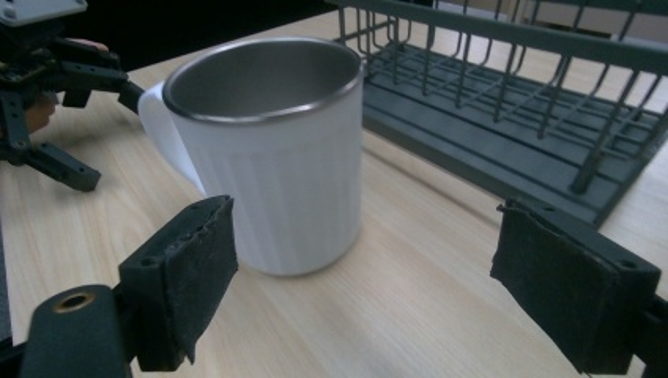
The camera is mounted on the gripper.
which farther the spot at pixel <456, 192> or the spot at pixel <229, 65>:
spot at pixel <456, 192>
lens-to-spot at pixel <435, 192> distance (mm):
234
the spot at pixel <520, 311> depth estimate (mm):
168
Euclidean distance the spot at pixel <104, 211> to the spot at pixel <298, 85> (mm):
169
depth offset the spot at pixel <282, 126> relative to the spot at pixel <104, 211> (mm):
-118
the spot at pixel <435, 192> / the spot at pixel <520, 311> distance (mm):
91
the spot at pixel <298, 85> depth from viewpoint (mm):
185
